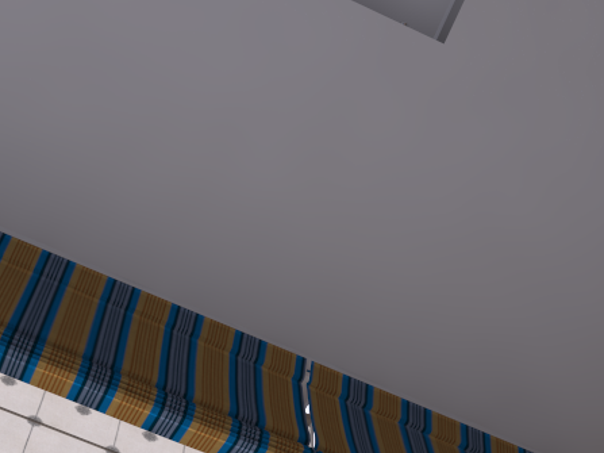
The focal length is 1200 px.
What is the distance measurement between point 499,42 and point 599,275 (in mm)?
1016

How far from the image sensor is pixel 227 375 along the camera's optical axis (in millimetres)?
4410

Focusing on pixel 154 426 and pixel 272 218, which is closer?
pixel 154 426

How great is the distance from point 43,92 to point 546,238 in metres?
2.04

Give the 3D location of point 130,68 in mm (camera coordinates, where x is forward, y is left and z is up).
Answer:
(4550, 645, 589)

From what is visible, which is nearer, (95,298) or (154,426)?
(154,426)

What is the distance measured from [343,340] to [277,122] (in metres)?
0.91

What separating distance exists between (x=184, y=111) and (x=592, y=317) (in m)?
1.84

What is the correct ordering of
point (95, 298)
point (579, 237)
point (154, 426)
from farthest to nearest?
point (579, 237) → point (95, 298) → point (154, 426)

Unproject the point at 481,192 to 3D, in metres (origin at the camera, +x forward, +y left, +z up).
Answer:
(4.78, -0.70, 0.13)

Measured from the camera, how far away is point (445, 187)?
476 centimetres

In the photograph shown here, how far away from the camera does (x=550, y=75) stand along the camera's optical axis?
4.73 m

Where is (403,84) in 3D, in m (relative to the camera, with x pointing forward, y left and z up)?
(4.67, -0.38, 0.53)

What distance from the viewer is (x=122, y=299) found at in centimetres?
454

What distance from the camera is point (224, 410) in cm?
409

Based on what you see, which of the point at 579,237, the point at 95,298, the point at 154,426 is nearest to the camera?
the point at 154,426

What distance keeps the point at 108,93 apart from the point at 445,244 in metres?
1.43

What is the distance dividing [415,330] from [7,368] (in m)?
1.73

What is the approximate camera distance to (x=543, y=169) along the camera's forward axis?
15.7 feet

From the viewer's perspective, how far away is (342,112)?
15.3ft

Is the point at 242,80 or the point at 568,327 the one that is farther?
the point at 568,327

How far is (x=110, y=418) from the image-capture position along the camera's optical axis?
393 centimetres

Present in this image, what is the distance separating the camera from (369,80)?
4656mm
